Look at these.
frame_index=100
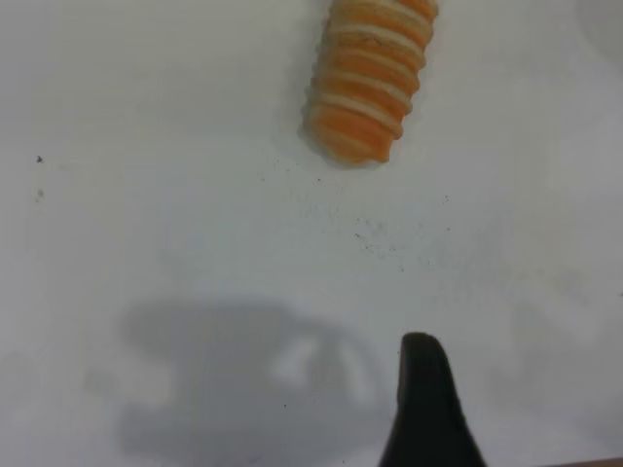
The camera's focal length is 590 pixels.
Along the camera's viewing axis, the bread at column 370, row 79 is 30.0 centimeters out.
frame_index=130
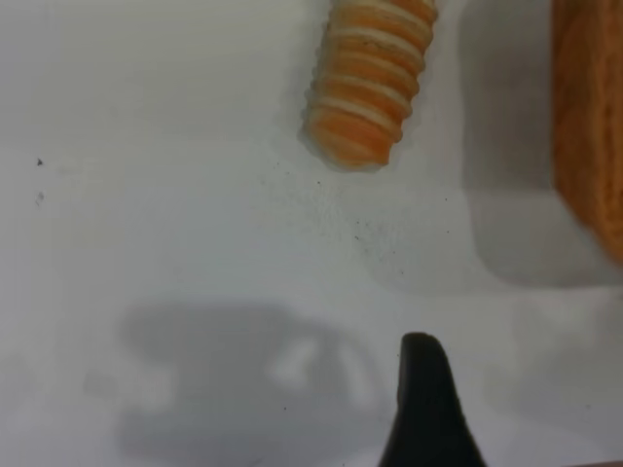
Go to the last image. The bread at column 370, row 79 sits 30.3 centimeters from the camera.
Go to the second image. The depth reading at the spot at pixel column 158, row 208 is 33.4 centimeters.
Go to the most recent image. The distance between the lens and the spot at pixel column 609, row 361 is 35.8 centimeters.
